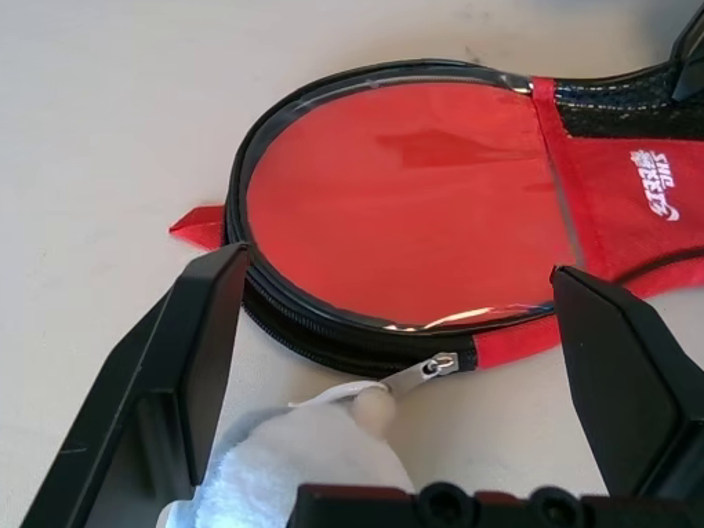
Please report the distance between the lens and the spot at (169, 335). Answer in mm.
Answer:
Approximately 89 millimetres.
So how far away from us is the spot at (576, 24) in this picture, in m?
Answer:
Approximately 0.33 metres.
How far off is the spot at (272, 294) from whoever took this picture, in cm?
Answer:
Approximately 23 centimetres.
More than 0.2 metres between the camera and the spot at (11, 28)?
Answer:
Yes.
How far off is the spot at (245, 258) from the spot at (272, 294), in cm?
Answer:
Approximately 11 centimetres.
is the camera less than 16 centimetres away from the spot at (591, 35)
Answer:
No.
